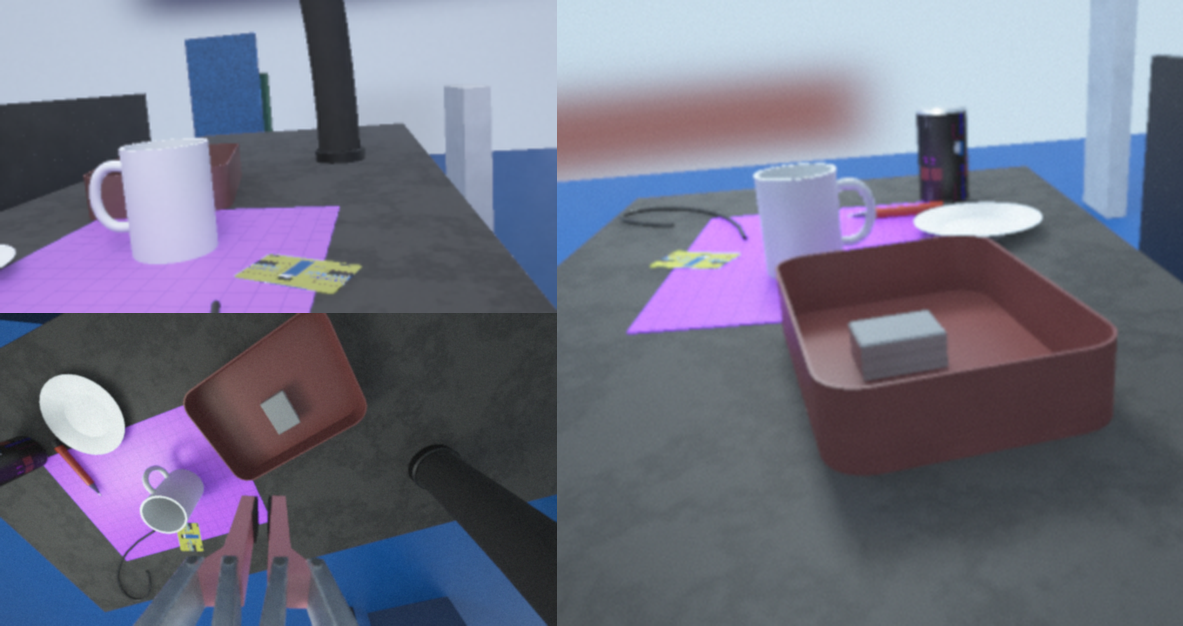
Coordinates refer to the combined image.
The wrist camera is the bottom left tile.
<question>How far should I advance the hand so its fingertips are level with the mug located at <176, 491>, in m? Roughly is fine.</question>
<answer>0.23m from the fingertips.</answer>
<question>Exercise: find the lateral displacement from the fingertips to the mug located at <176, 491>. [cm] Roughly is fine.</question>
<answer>I'd say 17cm left.</answer>
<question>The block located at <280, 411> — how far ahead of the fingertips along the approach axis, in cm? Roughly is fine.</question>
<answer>Around 28cm to go.</answer>
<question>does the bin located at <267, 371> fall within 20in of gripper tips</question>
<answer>yes</answer>
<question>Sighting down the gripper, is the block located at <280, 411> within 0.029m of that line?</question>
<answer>yes</answer>
